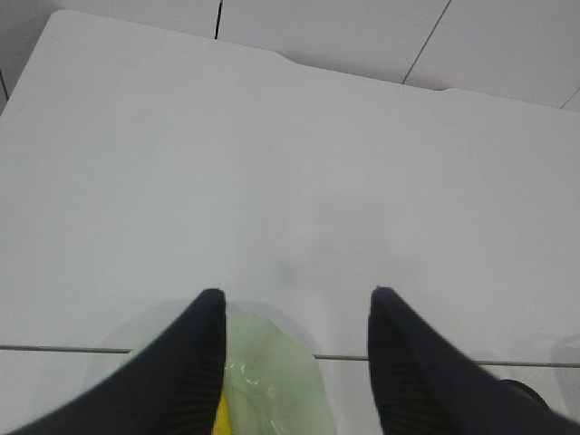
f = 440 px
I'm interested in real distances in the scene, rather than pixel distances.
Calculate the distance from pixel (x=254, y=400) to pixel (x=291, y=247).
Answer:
8.1 in.
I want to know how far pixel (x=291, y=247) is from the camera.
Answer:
24.3 in.
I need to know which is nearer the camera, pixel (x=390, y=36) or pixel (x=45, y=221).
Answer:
Pixel (x=45, y=221).
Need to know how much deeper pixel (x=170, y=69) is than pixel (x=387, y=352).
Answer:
26.6 in.
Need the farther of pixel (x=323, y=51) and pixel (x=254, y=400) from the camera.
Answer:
Pixel (x=323, y=51).
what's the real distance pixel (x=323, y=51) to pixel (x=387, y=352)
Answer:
33.8 in.
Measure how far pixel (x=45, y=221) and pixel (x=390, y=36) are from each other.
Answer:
26.8 in.
